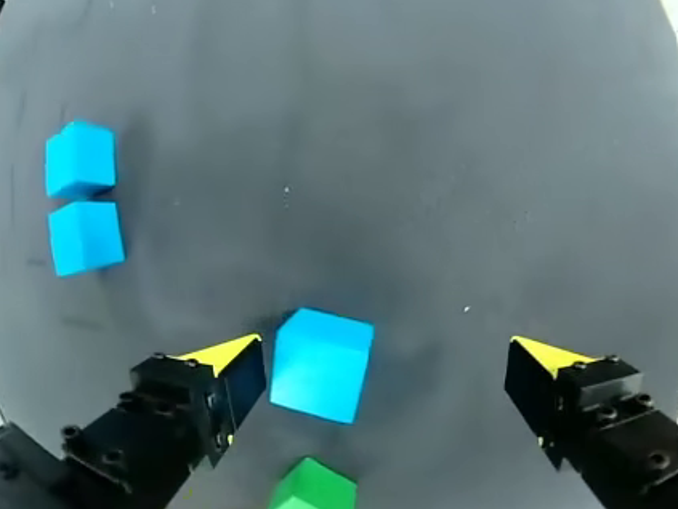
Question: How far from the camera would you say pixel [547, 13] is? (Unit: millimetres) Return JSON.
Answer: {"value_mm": 104}

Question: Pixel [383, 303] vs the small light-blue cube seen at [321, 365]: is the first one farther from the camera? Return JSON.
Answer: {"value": true}

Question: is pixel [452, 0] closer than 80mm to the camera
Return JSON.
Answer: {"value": false}

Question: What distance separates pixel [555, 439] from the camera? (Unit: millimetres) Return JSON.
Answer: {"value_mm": 65}

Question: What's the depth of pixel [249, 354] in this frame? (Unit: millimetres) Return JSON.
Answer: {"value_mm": 106}

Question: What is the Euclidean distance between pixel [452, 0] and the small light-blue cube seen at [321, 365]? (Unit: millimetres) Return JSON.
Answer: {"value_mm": 158}

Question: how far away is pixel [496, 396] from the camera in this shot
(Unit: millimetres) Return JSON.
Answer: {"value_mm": 129}

